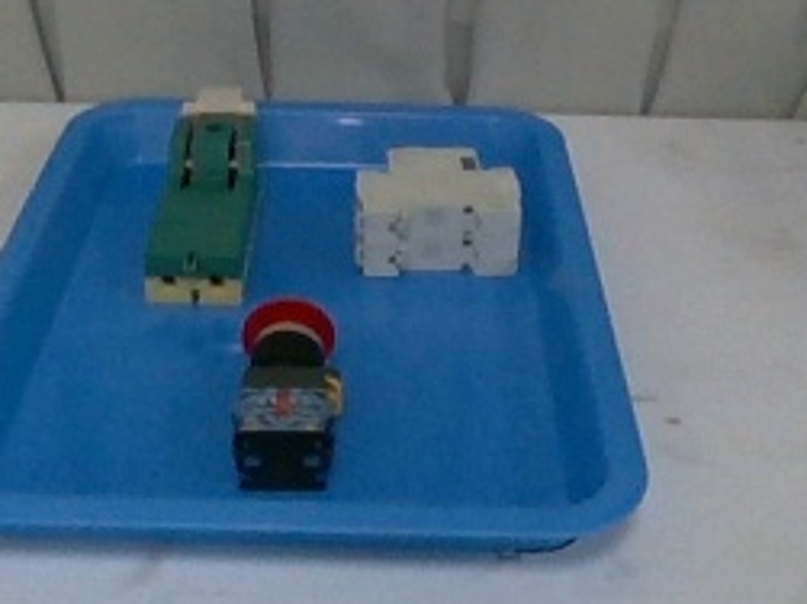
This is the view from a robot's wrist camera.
The white terminal block seen at 435,210 is placed, relative to the blue tray seen at 78,409, to the right in this shot.
Vertical direction in the photo, the blue tray seen at 78,409 to the white terminal block seen at 435,210: up.
